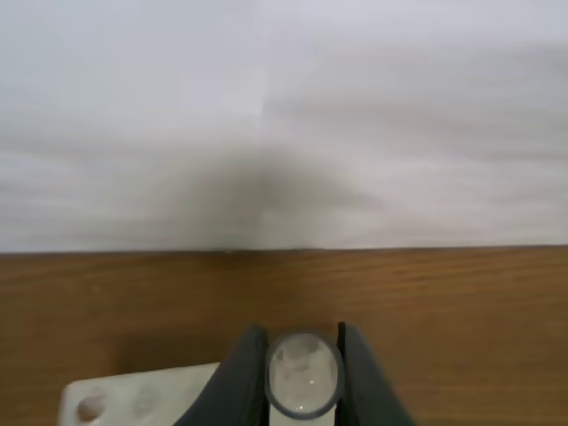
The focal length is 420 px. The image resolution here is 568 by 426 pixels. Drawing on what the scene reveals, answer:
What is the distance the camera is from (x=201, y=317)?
1.136 feet

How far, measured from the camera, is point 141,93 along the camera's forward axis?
256mm

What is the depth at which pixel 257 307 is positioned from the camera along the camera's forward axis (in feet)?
1.161

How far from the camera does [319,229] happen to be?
0.375m

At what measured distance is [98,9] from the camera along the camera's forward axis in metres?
0.215

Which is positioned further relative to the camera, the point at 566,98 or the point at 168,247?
the point at 168,247

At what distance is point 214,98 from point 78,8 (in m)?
0.082

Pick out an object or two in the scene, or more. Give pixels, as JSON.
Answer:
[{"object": "test tube", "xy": [304, 379]}]

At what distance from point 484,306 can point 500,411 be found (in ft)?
0.290

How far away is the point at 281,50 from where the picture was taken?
238mm

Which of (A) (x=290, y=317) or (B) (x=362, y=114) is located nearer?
(B) (x=362, y=114)

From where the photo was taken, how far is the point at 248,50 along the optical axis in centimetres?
23.7

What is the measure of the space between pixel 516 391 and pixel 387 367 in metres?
0.102

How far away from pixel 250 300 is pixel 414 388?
5.85 inches

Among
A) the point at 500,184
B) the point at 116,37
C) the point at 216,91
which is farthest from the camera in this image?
the point at 500,184

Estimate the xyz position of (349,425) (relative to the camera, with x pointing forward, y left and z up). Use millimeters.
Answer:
(56, -9, -29)

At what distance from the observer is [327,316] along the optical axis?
351 millimetres

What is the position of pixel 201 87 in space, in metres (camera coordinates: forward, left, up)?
(0.255, 0.049, 0.075)
